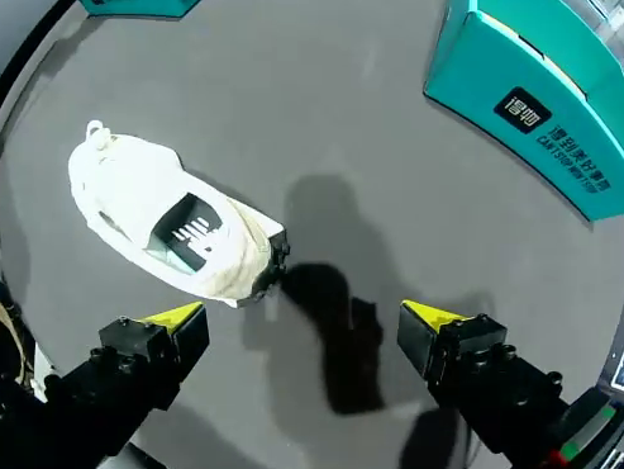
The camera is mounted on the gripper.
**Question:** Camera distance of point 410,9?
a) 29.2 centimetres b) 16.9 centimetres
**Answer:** a

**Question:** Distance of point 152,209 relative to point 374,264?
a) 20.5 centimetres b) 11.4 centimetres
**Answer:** a

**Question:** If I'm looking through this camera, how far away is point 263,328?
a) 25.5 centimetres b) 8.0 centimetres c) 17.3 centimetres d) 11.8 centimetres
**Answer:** a

